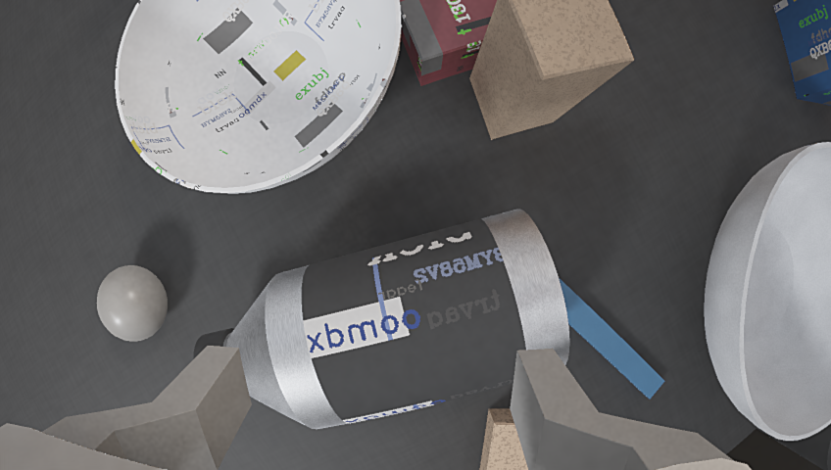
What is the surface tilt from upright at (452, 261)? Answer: 49°
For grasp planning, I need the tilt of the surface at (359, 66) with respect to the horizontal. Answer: 40°
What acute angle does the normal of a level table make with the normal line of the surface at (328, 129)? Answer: 42°
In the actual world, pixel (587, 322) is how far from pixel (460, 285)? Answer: 90mm
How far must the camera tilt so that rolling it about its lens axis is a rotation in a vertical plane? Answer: 89°
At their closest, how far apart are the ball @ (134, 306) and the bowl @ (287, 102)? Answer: 56mm
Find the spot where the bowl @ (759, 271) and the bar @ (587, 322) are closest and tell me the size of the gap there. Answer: 29mm
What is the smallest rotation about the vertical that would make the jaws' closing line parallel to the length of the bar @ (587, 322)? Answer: 42°
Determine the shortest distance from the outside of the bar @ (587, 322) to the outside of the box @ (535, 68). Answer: 67mm
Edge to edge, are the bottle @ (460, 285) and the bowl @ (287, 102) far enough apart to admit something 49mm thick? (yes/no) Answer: no
